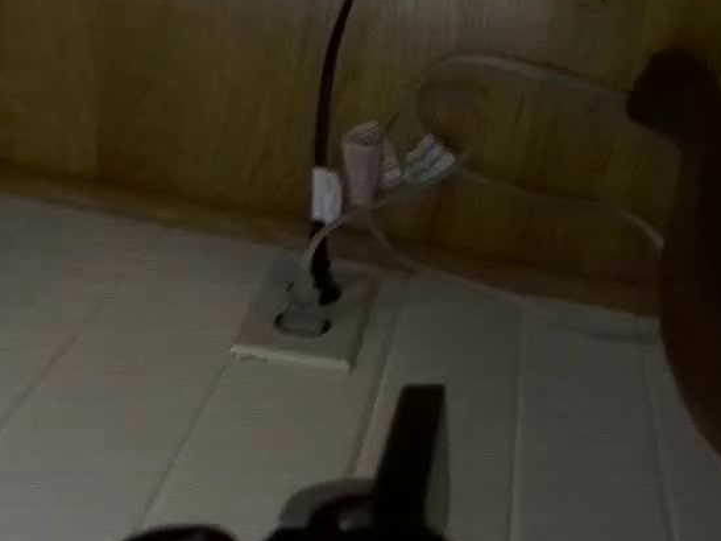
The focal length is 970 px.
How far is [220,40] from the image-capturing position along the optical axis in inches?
24.82

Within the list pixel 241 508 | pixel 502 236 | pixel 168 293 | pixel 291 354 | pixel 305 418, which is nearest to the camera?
pixel 241 508

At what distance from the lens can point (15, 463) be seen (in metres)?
0.47

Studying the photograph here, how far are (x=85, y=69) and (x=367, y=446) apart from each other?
0.32 metres

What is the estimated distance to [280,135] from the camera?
65.2cm

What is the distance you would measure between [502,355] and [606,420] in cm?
8.0

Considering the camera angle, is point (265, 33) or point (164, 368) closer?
point (164, 368)

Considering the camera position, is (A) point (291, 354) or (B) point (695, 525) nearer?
(B) point (695, 525)

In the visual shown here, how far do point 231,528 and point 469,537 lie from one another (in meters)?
0.11

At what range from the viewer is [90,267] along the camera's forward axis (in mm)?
621

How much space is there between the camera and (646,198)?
625 mm

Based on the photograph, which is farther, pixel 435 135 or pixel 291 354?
pixel 435 135

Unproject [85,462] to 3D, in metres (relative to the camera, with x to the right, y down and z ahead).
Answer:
(-0.124, 0.089, 0.471)

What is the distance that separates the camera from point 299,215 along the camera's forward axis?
2.226 feet

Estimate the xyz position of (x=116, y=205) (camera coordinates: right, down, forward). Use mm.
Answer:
(-158, -43, 683)

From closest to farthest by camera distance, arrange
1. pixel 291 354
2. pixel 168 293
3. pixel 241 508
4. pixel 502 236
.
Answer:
pixel 241 508
pixel 291 354
pixel 168 293
pixel 502 236

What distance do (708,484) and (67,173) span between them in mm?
464

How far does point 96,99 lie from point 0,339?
18.9 cm

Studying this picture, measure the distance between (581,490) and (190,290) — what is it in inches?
10.49

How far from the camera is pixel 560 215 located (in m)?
0.64

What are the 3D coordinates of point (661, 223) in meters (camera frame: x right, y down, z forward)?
(0.202, -0.032, 0.632)

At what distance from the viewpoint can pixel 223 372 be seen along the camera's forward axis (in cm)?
54.3

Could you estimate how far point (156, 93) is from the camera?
0.66 metres
